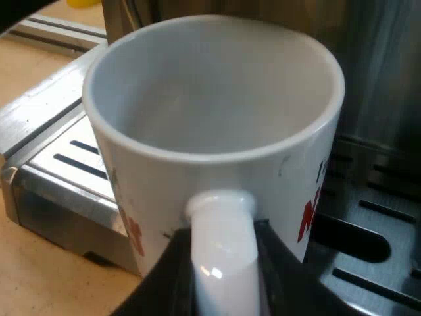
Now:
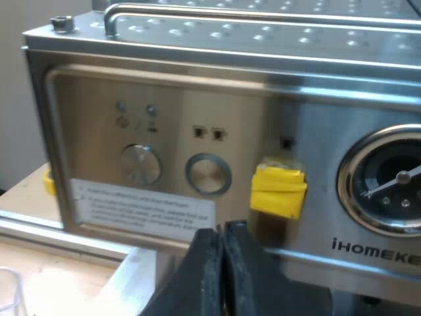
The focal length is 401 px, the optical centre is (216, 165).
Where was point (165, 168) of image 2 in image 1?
out of view
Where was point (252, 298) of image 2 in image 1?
on the gripper
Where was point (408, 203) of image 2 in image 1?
out of view
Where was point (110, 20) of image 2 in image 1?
out of view
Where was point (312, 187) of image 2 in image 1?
out of view
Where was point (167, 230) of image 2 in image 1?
out of view
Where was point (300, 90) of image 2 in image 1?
out of view
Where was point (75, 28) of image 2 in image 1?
out of view
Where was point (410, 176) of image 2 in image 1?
out of view
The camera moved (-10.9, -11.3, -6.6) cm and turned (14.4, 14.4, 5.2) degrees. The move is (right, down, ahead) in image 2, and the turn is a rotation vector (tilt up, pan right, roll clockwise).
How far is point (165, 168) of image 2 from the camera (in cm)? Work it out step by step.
Match in image 1: out of view, so can't triangulate
Depth: about 17.2 cm
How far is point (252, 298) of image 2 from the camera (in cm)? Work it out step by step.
Match in image 1: it moves with the camera, so can't triangulate
Depth: about 7.3 cm
